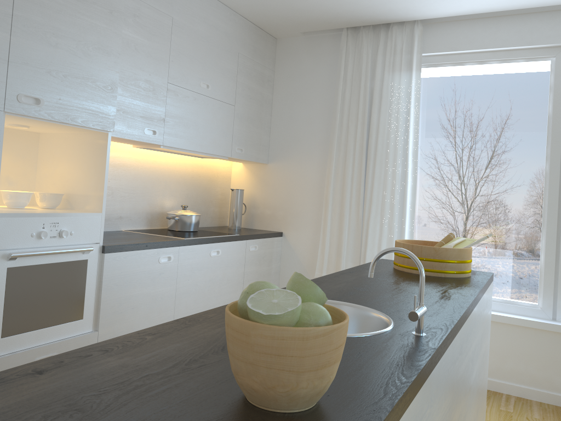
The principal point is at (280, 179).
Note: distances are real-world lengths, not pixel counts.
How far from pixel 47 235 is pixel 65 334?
510mm

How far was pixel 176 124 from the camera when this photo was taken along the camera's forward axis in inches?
129

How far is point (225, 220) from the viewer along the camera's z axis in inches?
179

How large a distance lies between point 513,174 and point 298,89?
1879 mm

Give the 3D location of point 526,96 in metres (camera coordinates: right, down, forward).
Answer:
(1.80, -0.61, 3.54)

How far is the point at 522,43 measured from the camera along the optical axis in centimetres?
349

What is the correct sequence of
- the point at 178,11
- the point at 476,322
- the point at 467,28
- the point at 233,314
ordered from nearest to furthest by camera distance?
the point at 233,314 < the point at 476,322 < the point at 178,11 < the point at 467,28

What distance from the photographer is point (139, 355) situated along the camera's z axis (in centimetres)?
95

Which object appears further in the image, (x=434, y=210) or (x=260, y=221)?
(x=260, y=221)

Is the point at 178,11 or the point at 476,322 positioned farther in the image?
the point at 178,11

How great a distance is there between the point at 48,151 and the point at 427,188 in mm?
2715

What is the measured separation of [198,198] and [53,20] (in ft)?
7.13

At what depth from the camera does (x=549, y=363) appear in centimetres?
329

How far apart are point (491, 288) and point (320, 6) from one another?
231cm

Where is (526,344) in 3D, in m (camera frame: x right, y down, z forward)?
(1.71, 1.14, 3.36)

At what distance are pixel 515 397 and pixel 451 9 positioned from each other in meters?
2.76

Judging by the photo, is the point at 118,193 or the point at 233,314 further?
the point at 118,193

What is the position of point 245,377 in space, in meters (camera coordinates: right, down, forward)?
(-0.05, 0.30, 0.74)

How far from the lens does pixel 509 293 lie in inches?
138

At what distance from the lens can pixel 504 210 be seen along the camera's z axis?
356 cm

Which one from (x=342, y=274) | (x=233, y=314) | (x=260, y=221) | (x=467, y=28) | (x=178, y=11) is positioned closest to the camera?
(x=233, y=314)

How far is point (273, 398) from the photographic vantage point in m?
0.73

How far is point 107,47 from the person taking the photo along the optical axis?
98.3 inches
